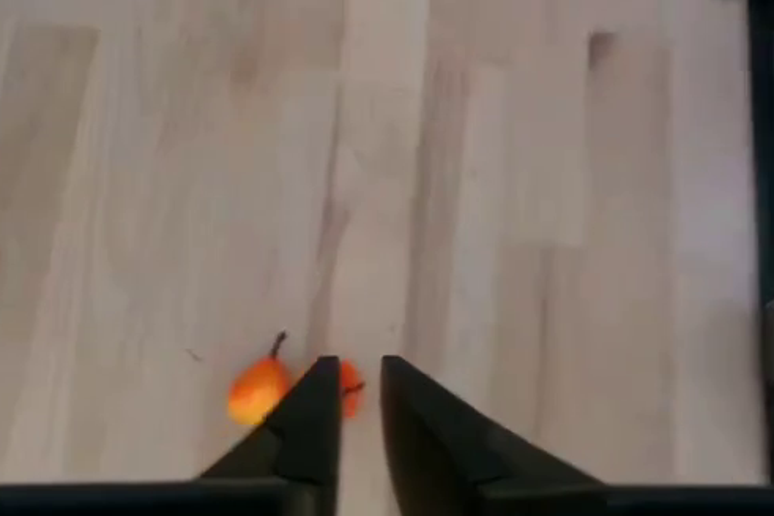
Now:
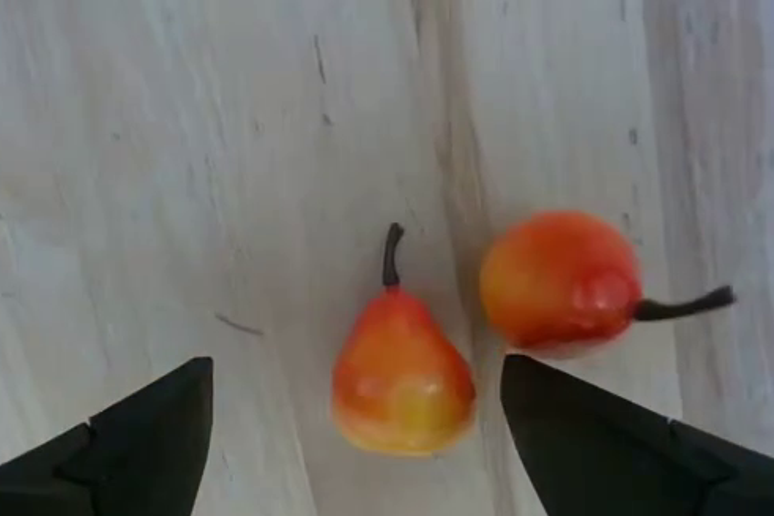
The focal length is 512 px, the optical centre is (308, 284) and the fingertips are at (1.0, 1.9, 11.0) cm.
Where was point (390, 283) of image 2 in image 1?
[272, 354]
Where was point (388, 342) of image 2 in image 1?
[261, 374]
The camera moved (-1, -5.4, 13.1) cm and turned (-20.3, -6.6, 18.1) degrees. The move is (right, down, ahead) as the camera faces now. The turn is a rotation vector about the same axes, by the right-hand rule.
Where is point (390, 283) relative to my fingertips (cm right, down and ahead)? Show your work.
Match in image 1: (272, 354)
Lens distortion: small
Corrected for the turn = (272, 354) rotated by (20.3, 6.6, -18.1) degrees = (325, 172)
Disparity in y = 172 − 283 = -111 px
Pixels from centre = 172 − 284 = -112 px
Depth = (focal length × move down − pixels from centre × move ahead) / disparity = (512 × (-5.4) − (-112) × 13.1) / (-111) = (-2764.8 − (-1467.2)) / (-111) = -1297.6 / (-111) = 11.7 cm
Right of the camera = (x − centre x) × depth / focal length = (390 − 308) × 11.7 / 512 = 1.9 cm
Down from the camera = (y − centre y) × depth / focal length = (283 − 284) × 11.7 / 512 = 0.0 cm
From the fingertips = (right, down, depth) − fingertips = (1.9, 0.0, 11.7) − (1.0, 1.9, 11.0) = (0.9, -1.9, 0.7) cm
Between the fingers? maybe
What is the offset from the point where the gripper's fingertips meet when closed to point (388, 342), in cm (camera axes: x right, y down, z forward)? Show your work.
Match in image 1: (261, 374)
Lens distortion: small
Corrected for the turn = (261, 374) rotated by (20.3, 6.6, -18.1) degrees = (321, 194)
Disparity in y = 194 − 342 = -148 px
Pixels from centre = 194 − 284 = -90 px
Depth = (focal length × move down − pixels from centre × move ahead) / disparity = (512 × (-5.4) − (-90) × 13.1) / (-148) = (-2764.8 − (-1179)) / (-148) = -1585.8 / (-148) = 10.7 cm
Right of the camera = (x − centre x) × depth / focal length = (388 − 308) × 10.7 / 512 = 1.7 cm
Down from the camera = (y − centre y) × depth / focal length = (342 − 284) × 10.7 / 512 = 1.2 cm
From the fingertips = (right, down, depth) − fingertips = (1.7, 1.2, 10.7) − (1.0, 1.9, 11.0) = (0.7, -0.7, -0.3) cm
Between the fingers? yes
